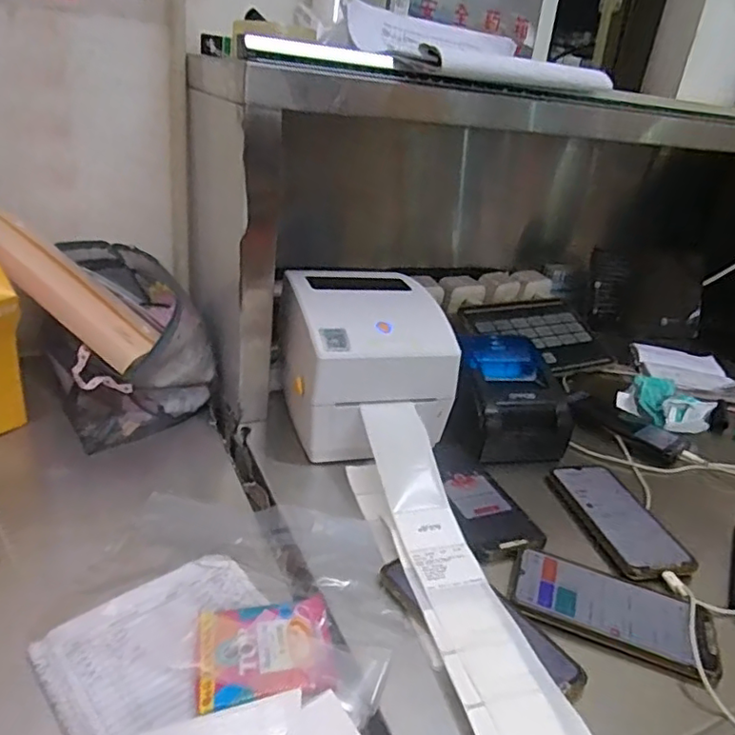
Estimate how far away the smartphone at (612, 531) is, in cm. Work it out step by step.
Edge pixels: (575, 466), (684, 578)
Real size parallel to the image plane ~ 17.1 cm
Size in pixels = sqrt((684 - 575)**2 + (578 - 466)**2) = 156 px
Focal length ~ 590 px
Depth = focal length * real size / size in pixels = 590 * 17.1 / 156 = 64.7 cm
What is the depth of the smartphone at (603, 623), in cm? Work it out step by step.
Edge pixels: (511, 573), (719, 654)
Real size parallel to the image plane ~ 19.9 cm
Size in pixels = sqrt((719 - 511)**2 + (654 - 573)**2) = 223 px
Depth = focal length * real size / size in pixels = 590 * 19.9 / 223 = 52.7 cm
